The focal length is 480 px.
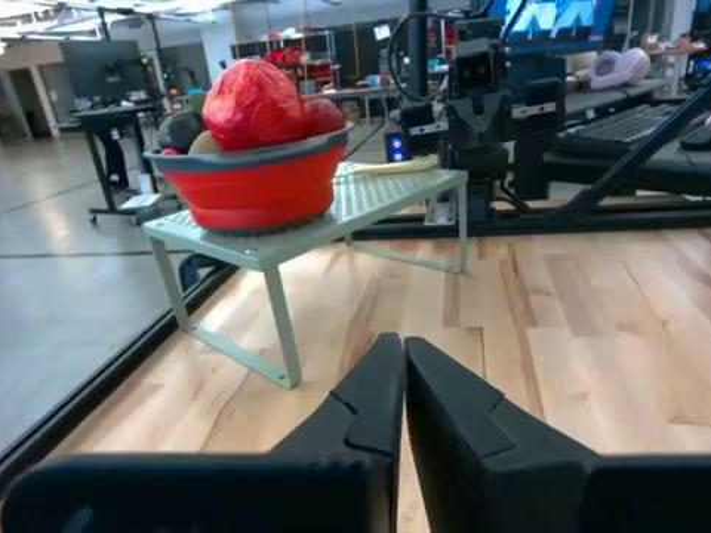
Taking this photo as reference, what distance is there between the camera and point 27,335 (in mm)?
2198

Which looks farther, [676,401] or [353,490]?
[676,401]

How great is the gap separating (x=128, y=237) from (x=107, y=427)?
9.936 feet

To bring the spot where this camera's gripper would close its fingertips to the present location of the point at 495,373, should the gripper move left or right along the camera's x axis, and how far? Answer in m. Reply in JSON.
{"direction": "right", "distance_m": 0.102}

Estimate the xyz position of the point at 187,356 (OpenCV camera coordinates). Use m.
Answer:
(-0.165, 0.088, 0.470)

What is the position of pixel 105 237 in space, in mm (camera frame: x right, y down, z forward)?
(-1661, -191, 3187)

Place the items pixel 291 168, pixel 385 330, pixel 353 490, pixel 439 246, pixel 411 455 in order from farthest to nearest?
pixel 439 246, pixel 385 330, pixel 291 168, pixel 411 455, pixel 353 490

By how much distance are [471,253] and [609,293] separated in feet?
0.54

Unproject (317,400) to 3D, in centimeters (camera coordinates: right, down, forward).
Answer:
(-3.0, 10.8, 38.4)

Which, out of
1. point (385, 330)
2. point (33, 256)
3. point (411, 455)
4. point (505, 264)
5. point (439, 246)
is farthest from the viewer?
point (33, 256)

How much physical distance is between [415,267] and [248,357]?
226mm

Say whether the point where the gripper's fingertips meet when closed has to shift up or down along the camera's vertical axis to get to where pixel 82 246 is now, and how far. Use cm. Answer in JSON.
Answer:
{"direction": "up", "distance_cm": 14.9}

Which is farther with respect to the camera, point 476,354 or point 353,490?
point 476,354

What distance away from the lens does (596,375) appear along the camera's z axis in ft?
1.19

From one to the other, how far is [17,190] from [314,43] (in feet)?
9.95

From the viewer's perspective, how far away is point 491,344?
417 millimetres

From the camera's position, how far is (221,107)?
0.38 metres

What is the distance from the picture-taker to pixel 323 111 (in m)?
0.42

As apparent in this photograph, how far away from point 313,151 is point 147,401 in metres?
0.26

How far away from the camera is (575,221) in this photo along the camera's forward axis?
612mm

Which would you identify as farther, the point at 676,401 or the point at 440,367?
the point at 676,401

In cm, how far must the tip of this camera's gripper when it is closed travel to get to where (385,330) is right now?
35.3

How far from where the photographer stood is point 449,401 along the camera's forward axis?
7.3 centimetres

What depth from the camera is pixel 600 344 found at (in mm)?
396

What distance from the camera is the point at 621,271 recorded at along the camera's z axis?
0.49 meters

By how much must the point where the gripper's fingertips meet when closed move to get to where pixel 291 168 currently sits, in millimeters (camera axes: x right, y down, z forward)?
(-64, -102, 291)

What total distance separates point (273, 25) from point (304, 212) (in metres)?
3.54
